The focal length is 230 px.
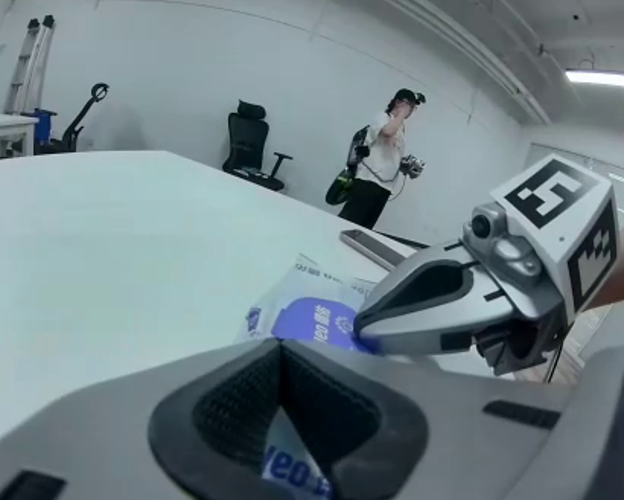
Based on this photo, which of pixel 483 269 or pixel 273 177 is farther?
pixel 273 177

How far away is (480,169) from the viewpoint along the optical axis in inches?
133.11

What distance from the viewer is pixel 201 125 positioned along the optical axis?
2201 millimetres

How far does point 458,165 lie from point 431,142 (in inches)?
27.46

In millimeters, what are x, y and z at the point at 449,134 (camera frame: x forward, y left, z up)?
(2969, -2077, 1640)

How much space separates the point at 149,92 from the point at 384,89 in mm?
2818

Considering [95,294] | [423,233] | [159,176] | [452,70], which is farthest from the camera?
[423,233]

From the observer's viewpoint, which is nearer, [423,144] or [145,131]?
[145,131]

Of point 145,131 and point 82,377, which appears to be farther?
point 145,131

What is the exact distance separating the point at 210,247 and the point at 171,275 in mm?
71

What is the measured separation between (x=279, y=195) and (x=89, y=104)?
2361 mm

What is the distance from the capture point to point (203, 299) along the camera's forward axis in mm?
175

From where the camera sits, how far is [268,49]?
197.7 centimetres

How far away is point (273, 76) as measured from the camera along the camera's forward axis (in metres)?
2.14

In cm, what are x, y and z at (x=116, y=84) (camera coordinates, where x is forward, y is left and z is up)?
(167.2, 218.9, 188.9)

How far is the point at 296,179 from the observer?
2.78 m

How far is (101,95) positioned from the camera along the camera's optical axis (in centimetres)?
140.1

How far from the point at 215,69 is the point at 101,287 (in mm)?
2837

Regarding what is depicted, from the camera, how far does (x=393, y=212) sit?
3348mm

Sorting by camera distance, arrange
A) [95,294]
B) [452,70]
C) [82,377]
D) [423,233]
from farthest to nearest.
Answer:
[423,233] → [452,70] → [95,294] → [82,377]

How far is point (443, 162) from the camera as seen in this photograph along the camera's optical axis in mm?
3151

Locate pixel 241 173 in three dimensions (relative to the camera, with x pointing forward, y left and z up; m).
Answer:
(2.205, 0.719, 0.794)

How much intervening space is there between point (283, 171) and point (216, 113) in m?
1.05
